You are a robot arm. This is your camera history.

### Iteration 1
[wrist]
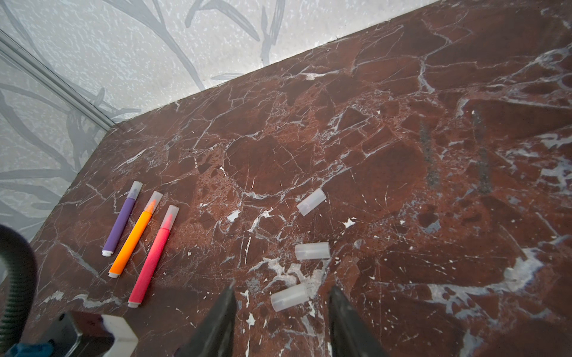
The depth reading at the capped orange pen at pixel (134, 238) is 326 mm.
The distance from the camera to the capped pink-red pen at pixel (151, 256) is 288 mm.
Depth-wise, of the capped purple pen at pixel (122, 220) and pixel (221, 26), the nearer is the capped purple pen at pixel (122, 220).

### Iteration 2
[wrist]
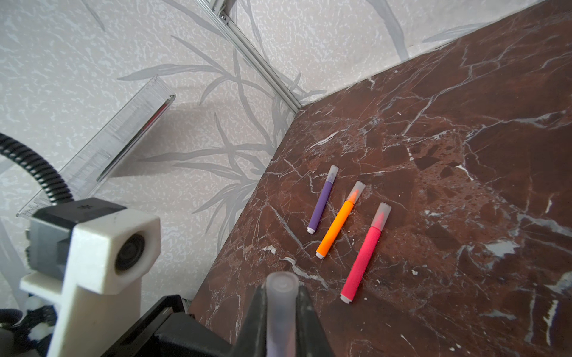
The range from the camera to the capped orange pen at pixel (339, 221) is 326 mm.
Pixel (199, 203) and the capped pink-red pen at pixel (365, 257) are 507 mm apart.
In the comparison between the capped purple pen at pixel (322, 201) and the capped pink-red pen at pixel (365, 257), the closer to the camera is the capped pink-red pen.
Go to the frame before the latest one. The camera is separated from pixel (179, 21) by 462 mm.
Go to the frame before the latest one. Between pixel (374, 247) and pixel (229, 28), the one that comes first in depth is pixel (374, 247).
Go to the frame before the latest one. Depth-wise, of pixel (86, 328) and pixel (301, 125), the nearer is pixel (86, 328).
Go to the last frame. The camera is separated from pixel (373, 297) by 242 mm.
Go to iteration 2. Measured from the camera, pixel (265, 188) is 595 mm away.
